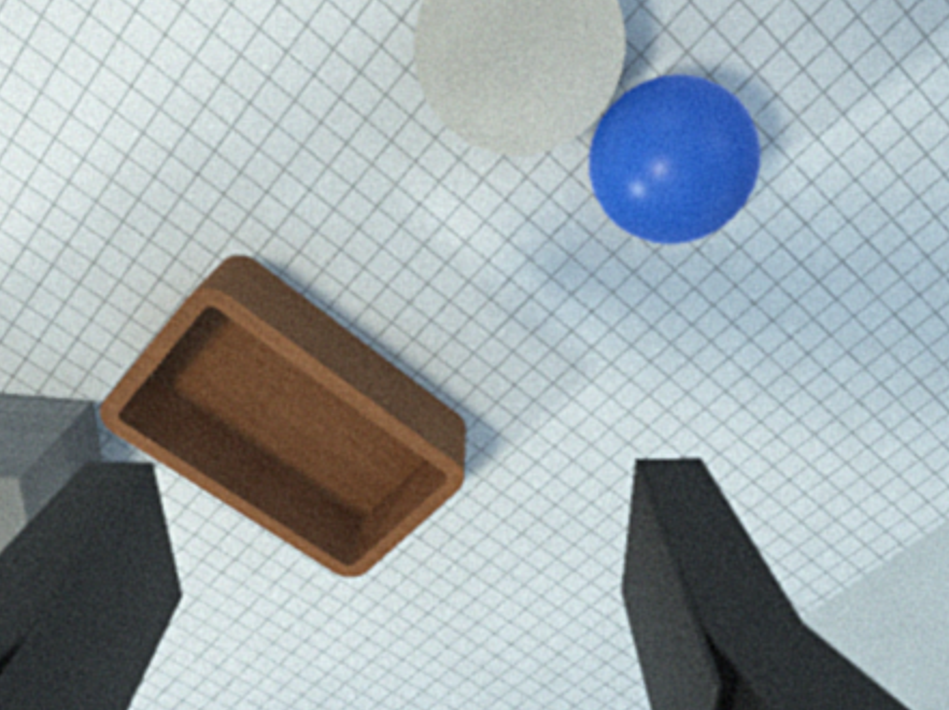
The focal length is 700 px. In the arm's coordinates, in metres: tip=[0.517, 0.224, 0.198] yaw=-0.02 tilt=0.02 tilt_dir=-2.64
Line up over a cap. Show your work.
Cap: pixel (519, 44)
Going straight down, the gripper lands at: (447, 231)
Error right in the image ≈ 0.019 m
Error up in the image ≈ 0.055 m
Image right, in the arm's axes = (cos(yaw), sin(yaw)) = (cos(-0.02), sin(-0.02)) = (1.000, -0.020)
Image up, in the arm's axes = (-sin(yaw), cos(yaw)) = (0.020, 1.000)
Move = error right × image right + error up × image up = 0.019 × (1.000, -0.020) + 0.055 × (0.020, 1.000) = (0.020, 0.055) m
Goal = tip + move = (0.517, 0.224) + (0.020, 0.055) = (0.537, 0.279) m
Distance to move = √(0.020² + 0.055²) = 0.059 m
Lined up before moving (within 0.02 m)? 0.059 ≥ 0.02, so no
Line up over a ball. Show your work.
Ball: pixel (674, 160)
Going straight down, the gripper lands at: (447, 231)
Error right in the image ≈ 0.054 m
Error up in the image ≈ 0.031 m
Image right, in the arm's axes = (cos(yaw), sin(yaw)) = (cos(-0.02), sin(-0.02)) = (1.000, -0.020)
Image up, in the arm's axes = (-sin(yaw), cos(yaw)) = (0.020, 1.000)
Move = error right × image right + error up × image up = 0.054 × (1.000, -0.020) + 0.031 × (0.020, 1.000) = (0.055, 0.030) m
Goal = tip + move = (0.517, 0.224) + (0.055, 0.030) = (0.572, 0.254) m
Distance to move = √(0.055² + 0.030²) = 0.063 m
Lined up before moving (within 0.02 m)? 0.063 ≥ 0.02, so no
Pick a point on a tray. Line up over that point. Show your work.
Tray: pixel (289, 420)
Going straight down, the gripper lands at: (447, 231)
Error right in the image ≈ -0.055 m
Error up in the image ≈ -0.066 m
Image right, in the arm's axes = (cos(yaw), sin(yaw)) = (cos(-0.02), sin(-0.02)) = (1.000, -0.020)
Image up, in the arm's axes = (-sin(yaw), cos(yaw)) = (0.020, 1.000)
Move = error right × image right + error up × image up = -0.055 × (1.000, -0.020) + (-0.066) × (0.020, 1.000) = (-0.056, -0.065) m
Goal = tip + move = (0.517, 0.224) + (-0.056, -0.065) = (0.461, 0.159) m
Distance to move = √((-0.056)² + (-0.065)²) = 0.086 m
Lined up before moving (within 0.02 m)? 0.086 ≥ 0.02, so no
